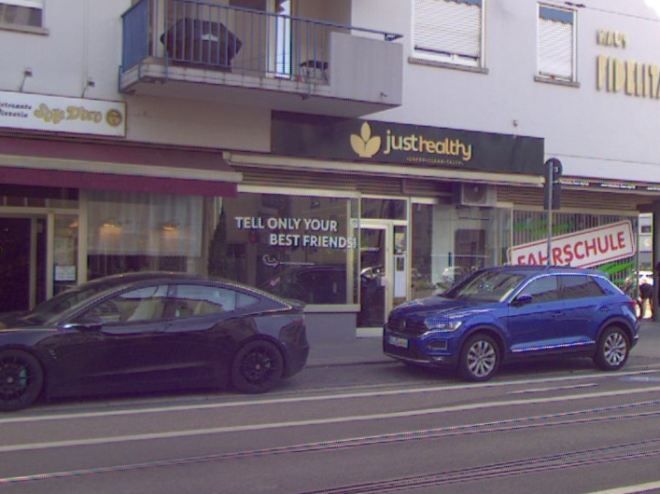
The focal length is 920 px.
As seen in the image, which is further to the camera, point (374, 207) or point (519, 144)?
point (374, 207)

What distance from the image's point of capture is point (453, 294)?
13.1m

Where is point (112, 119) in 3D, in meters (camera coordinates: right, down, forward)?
(-3.34, -1.89, 14.46)

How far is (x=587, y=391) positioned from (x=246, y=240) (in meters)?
18.7

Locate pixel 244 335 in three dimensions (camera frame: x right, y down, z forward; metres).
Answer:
(-1.04, 1.04, 11.36)

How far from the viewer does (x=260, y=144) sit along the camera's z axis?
1563cm

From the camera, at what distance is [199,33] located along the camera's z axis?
15.2 metres

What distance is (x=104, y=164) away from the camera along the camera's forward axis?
13.6m

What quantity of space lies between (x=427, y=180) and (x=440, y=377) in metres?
6.99

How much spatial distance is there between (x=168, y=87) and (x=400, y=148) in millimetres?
4510

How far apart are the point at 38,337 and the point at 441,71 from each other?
386 inches

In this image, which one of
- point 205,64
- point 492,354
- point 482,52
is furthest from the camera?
point 482,52

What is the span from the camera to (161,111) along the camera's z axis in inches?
586

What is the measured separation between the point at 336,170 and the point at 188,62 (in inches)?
174

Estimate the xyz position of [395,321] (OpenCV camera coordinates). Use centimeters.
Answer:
(95, 101, 1304)

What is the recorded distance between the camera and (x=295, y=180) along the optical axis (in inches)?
660

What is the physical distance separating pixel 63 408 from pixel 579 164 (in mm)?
12597

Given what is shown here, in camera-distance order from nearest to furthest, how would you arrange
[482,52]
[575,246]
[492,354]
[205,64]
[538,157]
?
[492,354] < [205,64] < [538,157] < [482,52] < [575,246]

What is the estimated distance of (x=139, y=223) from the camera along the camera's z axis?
15.5 metres

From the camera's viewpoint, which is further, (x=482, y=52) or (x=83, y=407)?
(x=482, y=52)

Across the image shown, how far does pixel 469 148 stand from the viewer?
57.9 feet

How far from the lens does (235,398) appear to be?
10.4 m

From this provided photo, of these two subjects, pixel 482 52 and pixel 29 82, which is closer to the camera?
pixel 29 82
